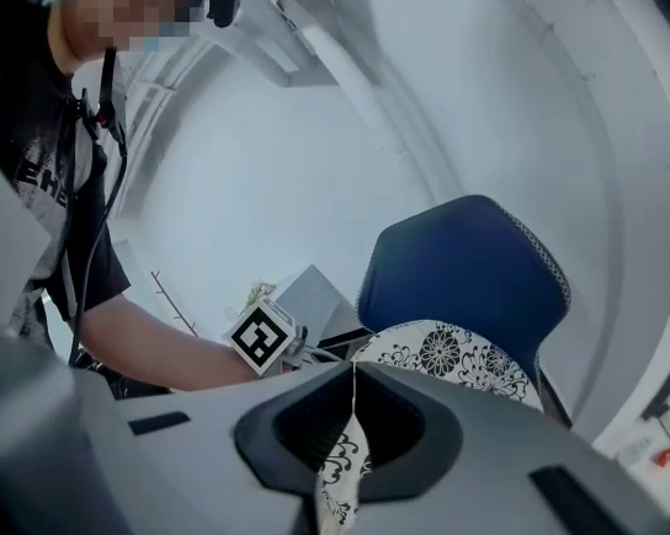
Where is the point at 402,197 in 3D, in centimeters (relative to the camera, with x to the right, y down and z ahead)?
(41.2, -44.2, 107.7)

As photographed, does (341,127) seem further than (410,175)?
Yes

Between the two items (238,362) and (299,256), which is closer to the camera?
(238,362)

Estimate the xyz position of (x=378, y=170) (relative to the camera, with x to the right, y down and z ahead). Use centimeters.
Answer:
(26.1, -60.5, 105.8)

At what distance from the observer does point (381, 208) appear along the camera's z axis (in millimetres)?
1137

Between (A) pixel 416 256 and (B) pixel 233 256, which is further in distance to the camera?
(B) pixel 233 256

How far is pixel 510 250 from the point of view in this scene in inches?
9.24

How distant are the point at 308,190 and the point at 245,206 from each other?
21.77 inches

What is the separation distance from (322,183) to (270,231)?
545 mm

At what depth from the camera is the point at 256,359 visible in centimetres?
19.2

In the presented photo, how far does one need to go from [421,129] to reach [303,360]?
1031 millimetres

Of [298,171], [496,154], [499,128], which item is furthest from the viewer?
[298,171]

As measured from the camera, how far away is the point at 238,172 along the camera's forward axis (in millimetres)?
1305

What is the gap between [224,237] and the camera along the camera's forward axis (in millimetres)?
1548

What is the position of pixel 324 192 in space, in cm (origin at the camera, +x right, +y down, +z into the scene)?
(-7.4, -50.0, 119.6)

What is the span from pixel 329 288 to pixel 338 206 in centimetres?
60.4

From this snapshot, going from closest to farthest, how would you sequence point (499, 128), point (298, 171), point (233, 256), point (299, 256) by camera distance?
point (499, 128) → point (298, 171) → point (299, 256) → point (233, 256)

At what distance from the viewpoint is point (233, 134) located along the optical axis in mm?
1204

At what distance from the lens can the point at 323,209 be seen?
124.0cm

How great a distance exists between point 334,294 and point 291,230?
0.580 m

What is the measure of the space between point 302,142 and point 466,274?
1263 mm

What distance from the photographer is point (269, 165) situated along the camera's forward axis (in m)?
1.224

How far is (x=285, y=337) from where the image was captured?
0.201 meters
